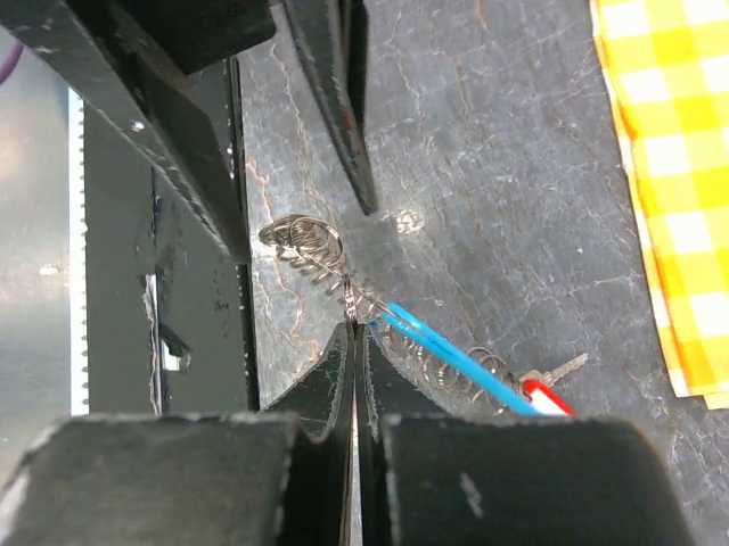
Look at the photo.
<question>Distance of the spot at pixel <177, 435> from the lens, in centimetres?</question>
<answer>3.4 centimetres.</answer>
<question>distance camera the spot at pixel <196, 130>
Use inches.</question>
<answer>5.9 inches.</answer>
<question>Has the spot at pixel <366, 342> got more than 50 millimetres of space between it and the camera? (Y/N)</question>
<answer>Y.</answer>
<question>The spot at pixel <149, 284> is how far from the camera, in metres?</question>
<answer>0.309 metres.</answer>
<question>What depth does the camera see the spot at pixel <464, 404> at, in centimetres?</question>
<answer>27.8 centimetres.</answer>
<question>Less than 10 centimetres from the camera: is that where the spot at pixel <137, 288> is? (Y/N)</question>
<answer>N.</answer>
